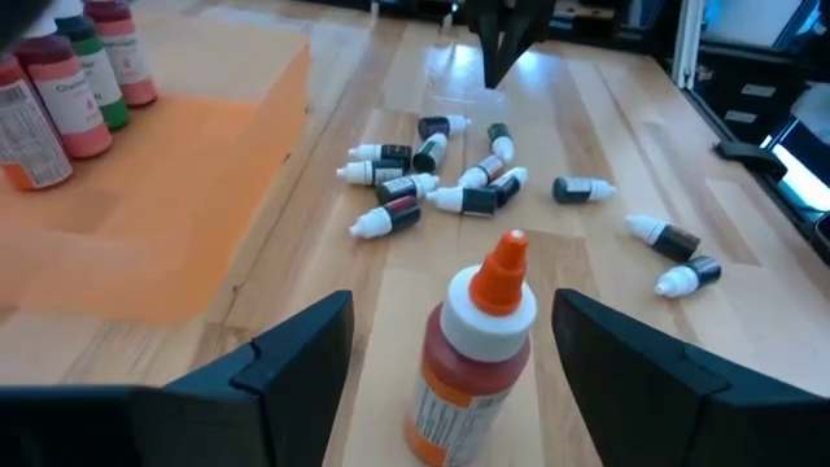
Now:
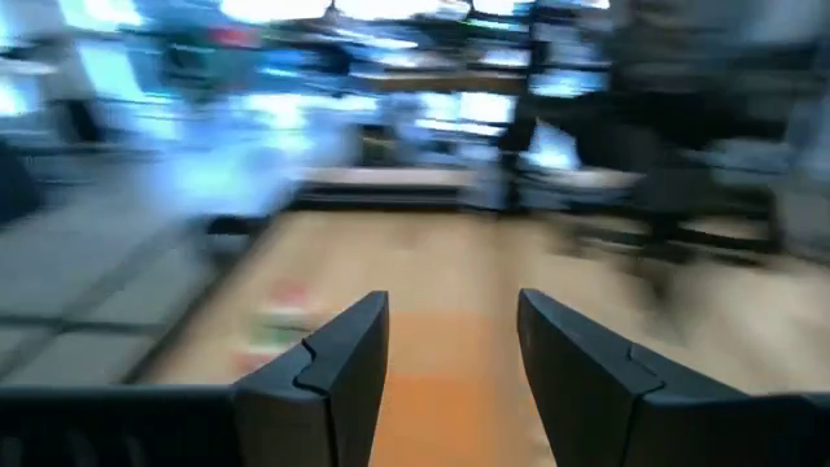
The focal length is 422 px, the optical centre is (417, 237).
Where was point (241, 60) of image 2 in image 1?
out of view
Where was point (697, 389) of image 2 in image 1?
on the gripper
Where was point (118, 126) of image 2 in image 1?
out of view
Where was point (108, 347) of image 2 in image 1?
out of view
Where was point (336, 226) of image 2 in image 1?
out of view
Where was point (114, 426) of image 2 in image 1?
on the gripper
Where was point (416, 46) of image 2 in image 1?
out of view
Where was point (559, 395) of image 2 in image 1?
on the gripper
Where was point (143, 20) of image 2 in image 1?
out of view
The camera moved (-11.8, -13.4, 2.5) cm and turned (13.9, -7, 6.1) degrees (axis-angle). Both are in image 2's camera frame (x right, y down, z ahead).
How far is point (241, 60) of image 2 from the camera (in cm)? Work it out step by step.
Same point in image 1: out of view, so can't triangulate
Estimated depth ≈ 329.7 cm
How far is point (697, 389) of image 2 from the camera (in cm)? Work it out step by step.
Same point in image 1: it moves with the camera, so can't triangulate
Estimated depth ≈ 5.8 cm
